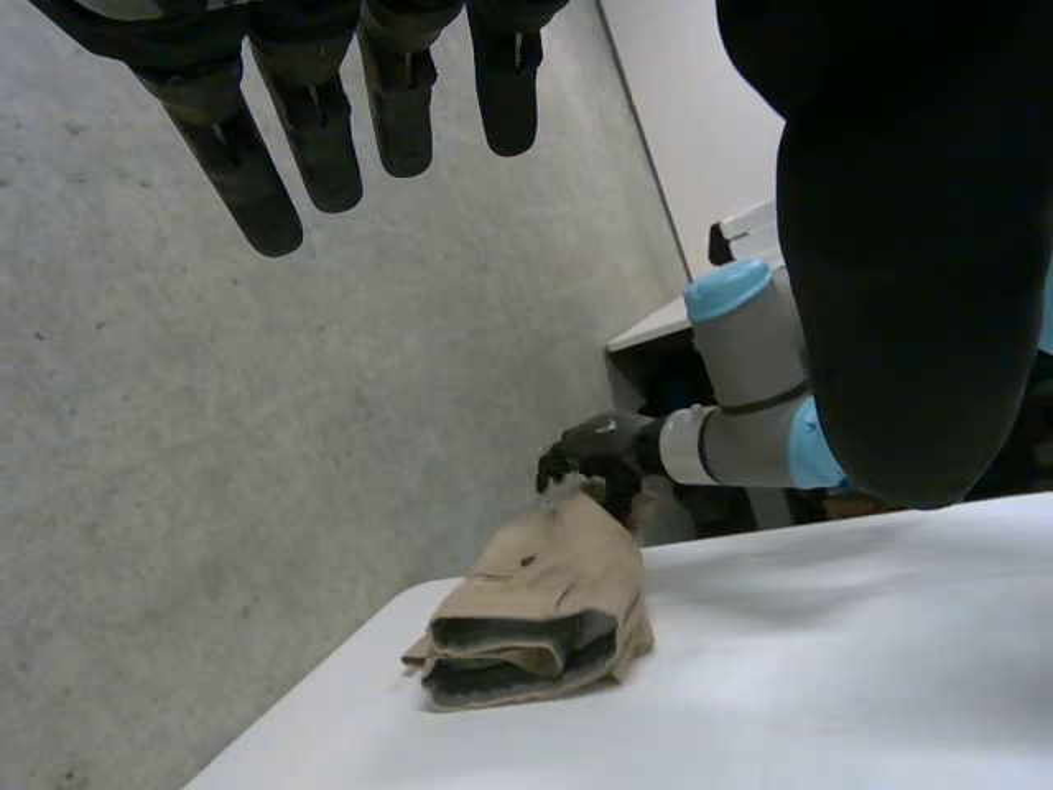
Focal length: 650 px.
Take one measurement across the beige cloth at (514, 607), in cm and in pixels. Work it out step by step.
True span ≈ 19.1 cm
Endpoints: (428, 628), (642, 577)
Span in the image = sqrt((642 - 428)^2 + (628 - 577)^2) = 220 px
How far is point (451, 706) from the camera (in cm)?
55.9
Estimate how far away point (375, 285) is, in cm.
102.4
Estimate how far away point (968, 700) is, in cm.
37.4
